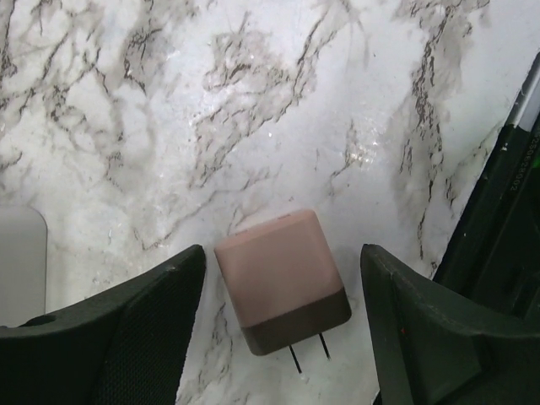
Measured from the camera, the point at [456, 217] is 6.4 in away.
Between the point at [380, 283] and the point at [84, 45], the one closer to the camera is the point at [380, 283].
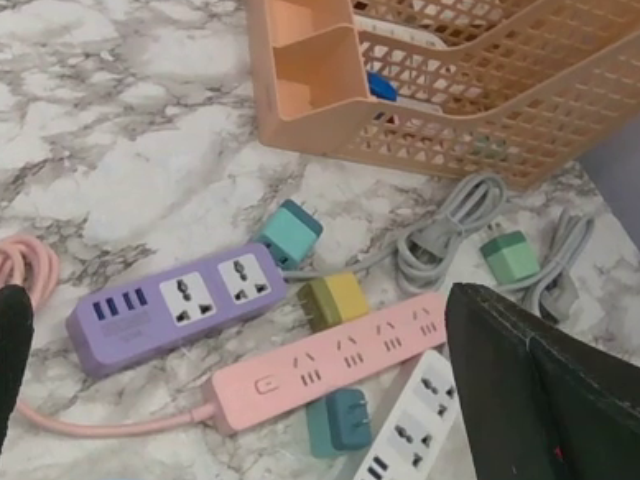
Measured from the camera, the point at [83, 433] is 17.8 in away.
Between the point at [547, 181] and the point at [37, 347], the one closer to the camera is the point at [37, 347].
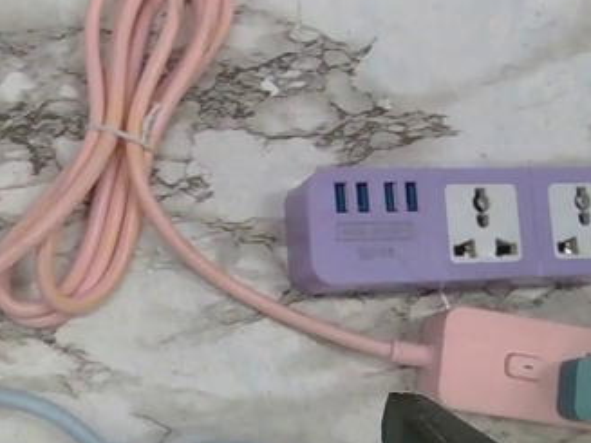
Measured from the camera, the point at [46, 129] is 13.0 in away.
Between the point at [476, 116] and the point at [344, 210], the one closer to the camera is the point at [344, 210].
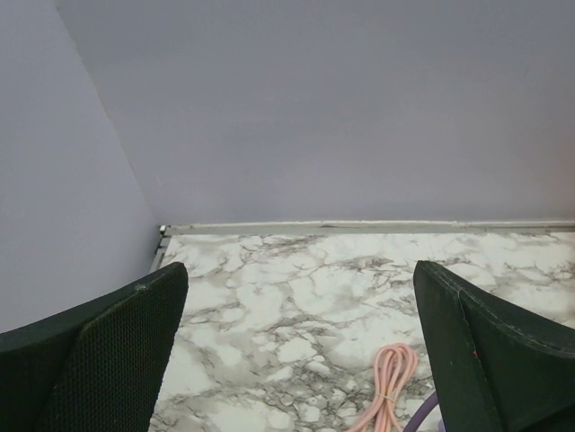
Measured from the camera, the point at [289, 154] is 27.4 in away.
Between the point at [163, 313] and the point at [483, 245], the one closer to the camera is the point at [163, 313].
